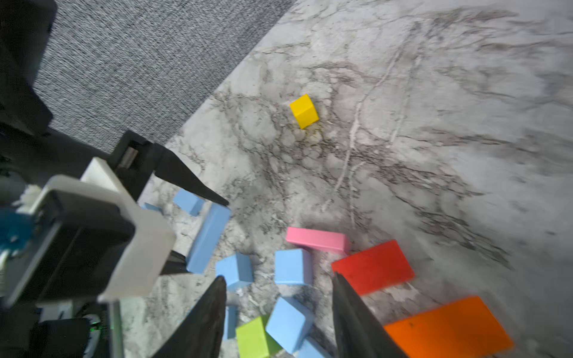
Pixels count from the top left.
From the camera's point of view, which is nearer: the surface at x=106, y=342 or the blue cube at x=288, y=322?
the blue cube at x=288, y=322
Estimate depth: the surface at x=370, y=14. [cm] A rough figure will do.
37 cm
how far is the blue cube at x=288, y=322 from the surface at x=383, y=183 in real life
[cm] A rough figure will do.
17 cm
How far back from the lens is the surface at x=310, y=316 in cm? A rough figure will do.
19 cm
